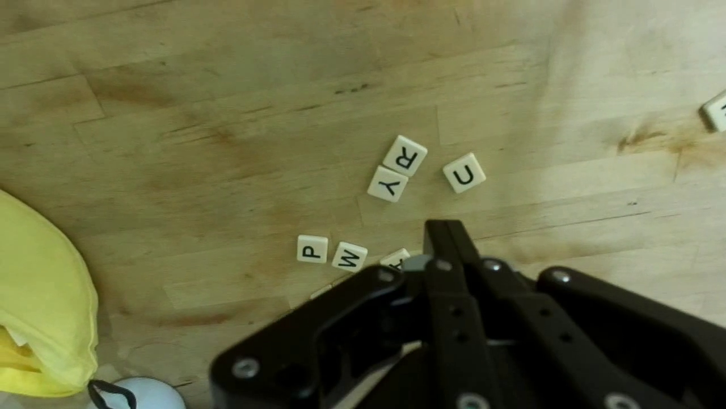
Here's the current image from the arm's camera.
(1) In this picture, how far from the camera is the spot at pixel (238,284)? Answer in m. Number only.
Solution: 0.284
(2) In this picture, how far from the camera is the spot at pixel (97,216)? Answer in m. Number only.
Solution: 0.256
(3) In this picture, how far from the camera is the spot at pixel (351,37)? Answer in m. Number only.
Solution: 0.200
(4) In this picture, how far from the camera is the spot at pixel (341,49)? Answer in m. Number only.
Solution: 0.203
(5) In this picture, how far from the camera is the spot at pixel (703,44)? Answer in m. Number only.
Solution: 0.200
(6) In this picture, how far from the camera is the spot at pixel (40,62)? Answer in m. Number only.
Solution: 0.207
